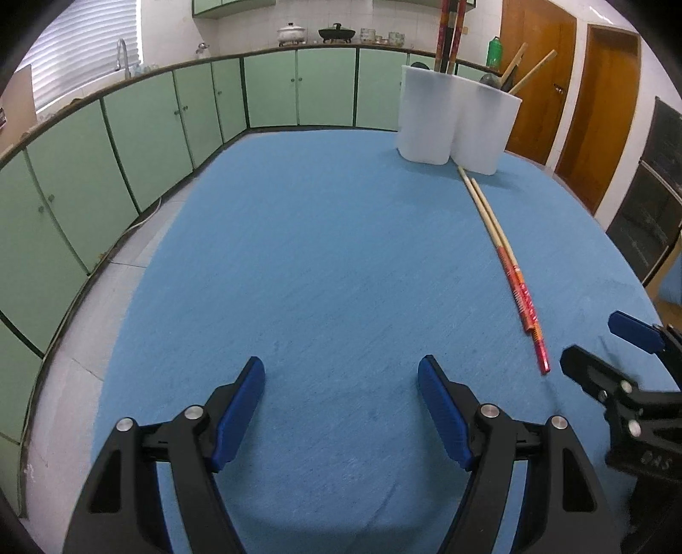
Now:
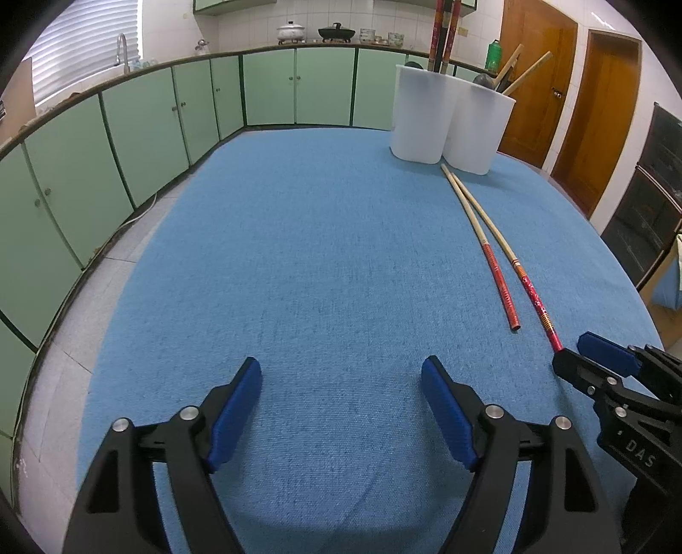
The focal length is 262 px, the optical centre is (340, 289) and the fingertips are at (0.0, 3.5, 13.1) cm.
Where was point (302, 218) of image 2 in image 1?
[309, 223]
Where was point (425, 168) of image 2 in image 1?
[434, 170]
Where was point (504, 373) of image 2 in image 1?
[518, 377]
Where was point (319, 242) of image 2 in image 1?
[327, 248]
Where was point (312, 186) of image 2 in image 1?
[318, 189]
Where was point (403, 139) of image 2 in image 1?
[409, 140]
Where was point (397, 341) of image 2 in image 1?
[404, 348]
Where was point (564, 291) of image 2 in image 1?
[571, 292]
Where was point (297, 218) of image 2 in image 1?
[304, 223]
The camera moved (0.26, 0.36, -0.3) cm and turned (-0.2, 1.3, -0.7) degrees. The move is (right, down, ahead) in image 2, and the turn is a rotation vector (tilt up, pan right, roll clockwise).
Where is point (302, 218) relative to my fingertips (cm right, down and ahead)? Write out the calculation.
Same point in image 1: (309, 223)
Lens distortion: small
With the camera's turn undone = (309, 223) rotated by (0.2, -1.3, 0.7) degrees = (304, 221)
Parallax in y = 221 − 218 = 3 px, too small to triangulate
Depth by eye ≈ 20.0 cm
Right of the camera ≈ -3.0 cm
Down from the camera ≈ -5.6 cm
From the fingertips = (right, down, depth) − fingertips = (-3.0, -5.6, 20.0) − (0.0, 3.5, 13.1) = (-3.0, -9.1, 6.9) cm
Would closing now pinch that exact spot? no
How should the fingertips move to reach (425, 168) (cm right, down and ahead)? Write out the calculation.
Same point in image 1: (434, 170)
Lens distortion: too large to triangulate
Depth by eye ≈ 28.2 cm
Right of the camera ≈ 10.3 cm
Down from the camera ≈ -14.7 cm
From the fingertips = (right, down, depth) − fingertips = (10.3, -14.7, 28.2) − (0.0, 3.5, 13.1) = (10.3, -18.2, 15.1) cm
Would closing now pinch that exact spot? no
